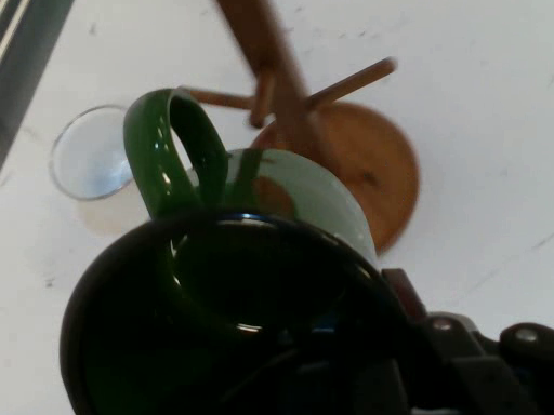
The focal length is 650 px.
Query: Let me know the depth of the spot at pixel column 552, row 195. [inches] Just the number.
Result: 19
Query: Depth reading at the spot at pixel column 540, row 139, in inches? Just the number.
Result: 20
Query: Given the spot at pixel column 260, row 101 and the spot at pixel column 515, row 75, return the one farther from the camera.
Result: spot at pixel column 515, row 75
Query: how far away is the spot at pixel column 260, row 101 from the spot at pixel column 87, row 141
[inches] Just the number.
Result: 11
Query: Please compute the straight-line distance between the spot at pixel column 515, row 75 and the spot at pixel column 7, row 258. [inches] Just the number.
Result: 19
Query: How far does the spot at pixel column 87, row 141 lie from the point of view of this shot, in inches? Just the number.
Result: 22
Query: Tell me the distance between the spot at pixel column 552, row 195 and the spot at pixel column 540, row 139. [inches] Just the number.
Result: 2
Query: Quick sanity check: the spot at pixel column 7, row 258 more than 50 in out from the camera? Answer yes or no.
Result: no
